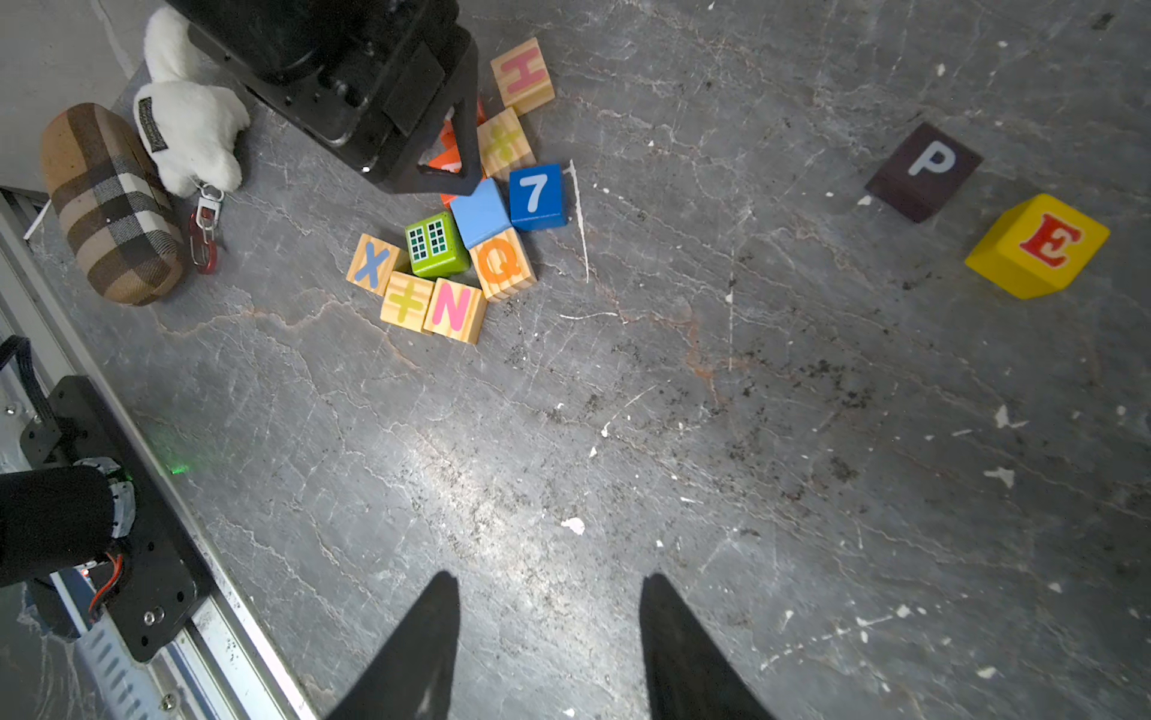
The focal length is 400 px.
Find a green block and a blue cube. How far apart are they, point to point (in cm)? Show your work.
Green block: at (437, 251), depth ≈ 23.2 cm
Blue cube: at (537, 183), depth ≈ 22.5 cm
Gap in the image plane ≈ 6.6 cm
Depth gap = 23.2 - 22.5 = 0.7 cm
Distance = √(gap in the image plane² + depth gap²) = √(6.6² + 0.7²) = 6.6 cm
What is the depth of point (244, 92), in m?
0.301
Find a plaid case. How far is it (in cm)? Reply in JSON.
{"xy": [110, 198], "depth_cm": 27.5}
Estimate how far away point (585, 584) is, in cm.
21.8
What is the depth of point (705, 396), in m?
0.212
